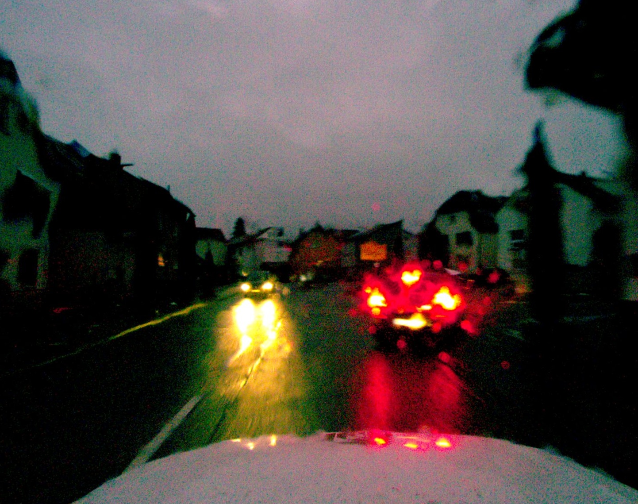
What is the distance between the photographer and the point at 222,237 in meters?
56.3

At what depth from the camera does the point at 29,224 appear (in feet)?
58.9

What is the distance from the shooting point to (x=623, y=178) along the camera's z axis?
653 centimetres

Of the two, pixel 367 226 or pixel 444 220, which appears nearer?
pixel 367 226

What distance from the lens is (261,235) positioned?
263 feet

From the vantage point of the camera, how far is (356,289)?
93.3ft

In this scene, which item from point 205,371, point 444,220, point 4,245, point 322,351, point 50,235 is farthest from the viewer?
point 444,220

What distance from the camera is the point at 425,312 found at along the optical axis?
26.8ft

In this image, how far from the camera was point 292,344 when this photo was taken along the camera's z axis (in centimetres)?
900

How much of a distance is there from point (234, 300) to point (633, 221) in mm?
22987

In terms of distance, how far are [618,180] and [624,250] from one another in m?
1.11

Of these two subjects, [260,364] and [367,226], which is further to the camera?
[367,226]

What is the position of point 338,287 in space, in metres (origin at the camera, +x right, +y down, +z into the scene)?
(1.85, 3.13, 37.76)

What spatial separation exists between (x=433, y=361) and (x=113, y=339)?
24.8 feet

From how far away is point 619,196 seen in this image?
657cm

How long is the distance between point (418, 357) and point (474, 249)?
41373 millimetres

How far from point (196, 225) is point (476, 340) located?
15.5 metres

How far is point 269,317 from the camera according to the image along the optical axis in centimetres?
1427

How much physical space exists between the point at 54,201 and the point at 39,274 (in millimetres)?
3633

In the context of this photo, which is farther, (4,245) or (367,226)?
(367,226)

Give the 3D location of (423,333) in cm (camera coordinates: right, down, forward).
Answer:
(204, 157, 812)

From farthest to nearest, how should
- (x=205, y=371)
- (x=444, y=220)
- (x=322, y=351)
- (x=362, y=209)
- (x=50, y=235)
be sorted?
(x=444, y=220) → (x=362, y=209) → (x=50, y=235) → (x=322, y=351) → (x=205, y=371)

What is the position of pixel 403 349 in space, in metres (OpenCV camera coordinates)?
(1.66, 1.86, 8.09)
